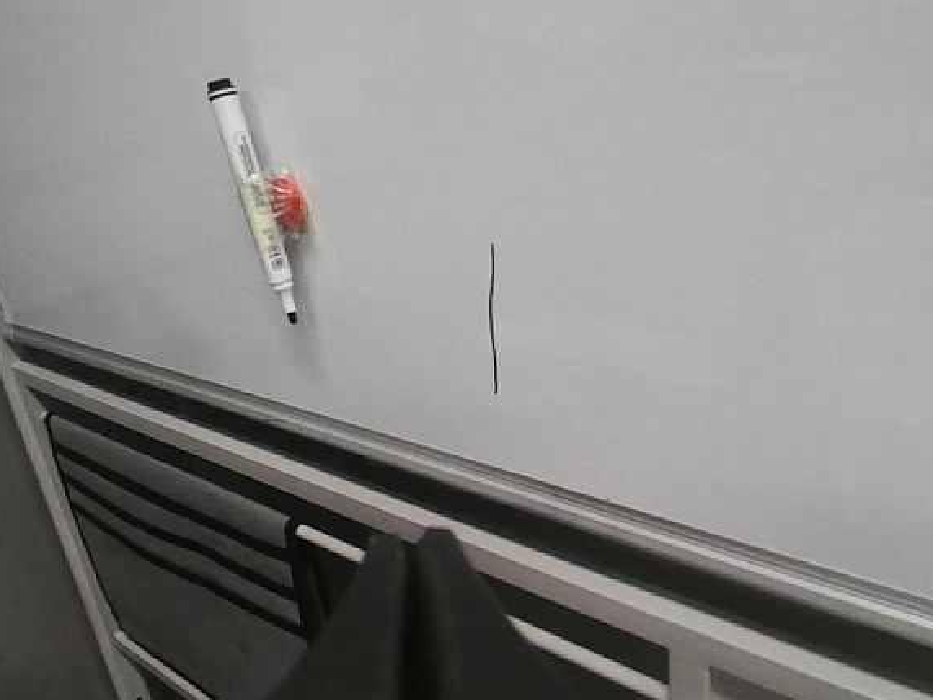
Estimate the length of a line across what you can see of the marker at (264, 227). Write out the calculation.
Actual size: about 13.6 cm
Endpoints: (219, 81), (294, 322)
Size in the image = sqrt((294 - 219)^2 + (322 - 81)^2) = 252 px
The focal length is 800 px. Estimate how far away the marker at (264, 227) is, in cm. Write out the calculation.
Depth = focal length * actual size / size in the image = 800 * 13.6 / 252 = 43.2 cm
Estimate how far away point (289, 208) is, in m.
0.440
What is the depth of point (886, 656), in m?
0.333
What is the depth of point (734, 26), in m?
0.271
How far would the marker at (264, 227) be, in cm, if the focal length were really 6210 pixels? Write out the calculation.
Depth = focal length * actual size / size in the image = 6210 * 13.6 / 252 = 335.1 cm
